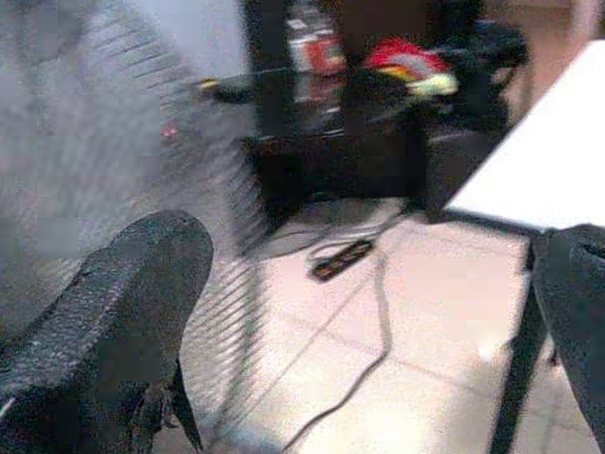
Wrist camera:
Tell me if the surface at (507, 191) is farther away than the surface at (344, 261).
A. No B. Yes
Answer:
A
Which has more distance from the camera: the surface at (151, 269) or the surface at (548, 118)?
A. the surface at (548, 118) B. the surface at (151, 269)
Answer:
A
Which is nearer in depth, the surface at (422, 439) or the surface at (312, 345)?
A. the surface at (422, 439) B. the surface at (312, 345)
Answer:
A
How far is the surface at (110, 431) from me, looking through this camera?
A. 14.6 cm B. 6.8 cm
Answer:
B
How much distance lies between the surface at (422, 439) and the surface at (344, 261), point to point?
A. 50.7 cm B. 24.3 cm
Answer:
A
